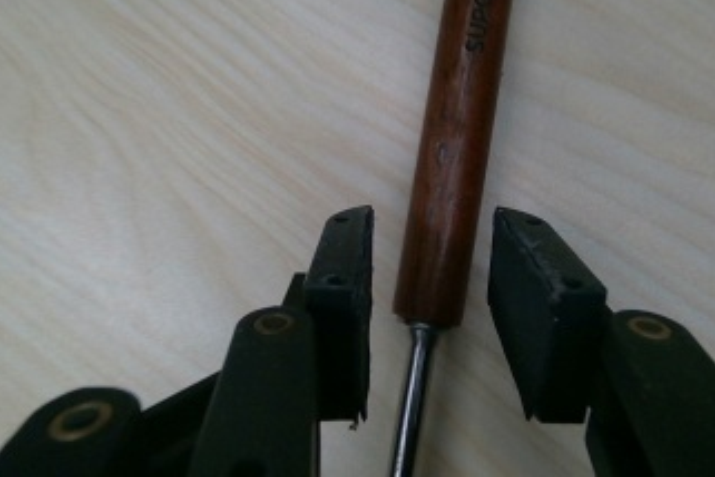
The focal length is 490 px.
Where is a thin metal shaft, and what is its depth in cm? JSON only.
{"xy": [422, 331], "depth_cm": 11.8}
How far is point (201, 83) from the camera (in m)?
0.14
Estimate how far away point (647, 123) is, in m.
0.13
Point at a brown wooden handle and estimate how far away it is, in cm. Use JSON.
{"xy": [473, 36], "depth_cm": 12.3}
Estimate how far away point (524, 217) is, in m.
0.09
